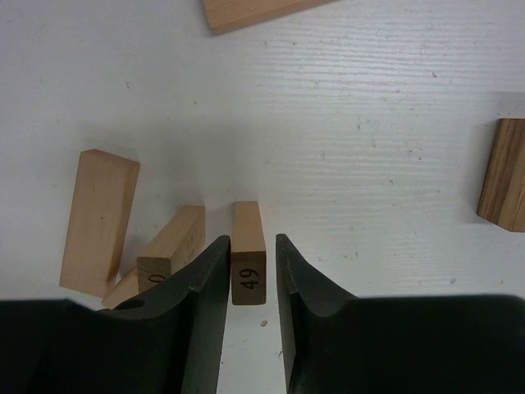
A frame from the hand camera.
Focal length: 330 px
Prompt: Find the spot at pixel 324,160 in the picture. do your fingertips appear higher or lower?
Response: lower

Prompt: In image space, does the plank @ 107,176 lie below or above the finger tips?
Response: above

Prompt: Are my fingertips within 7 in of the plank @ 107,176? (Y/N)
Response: Y

